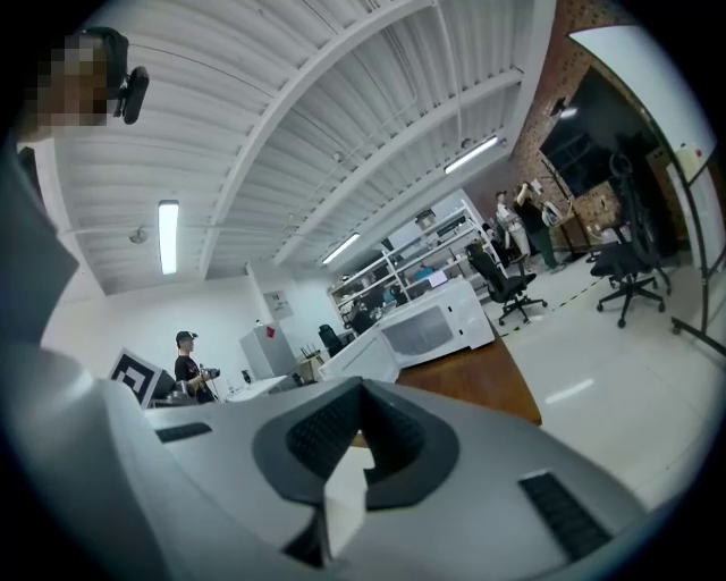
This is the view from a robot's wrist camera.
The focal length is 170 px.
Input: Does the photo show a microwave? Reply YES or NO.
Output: YES
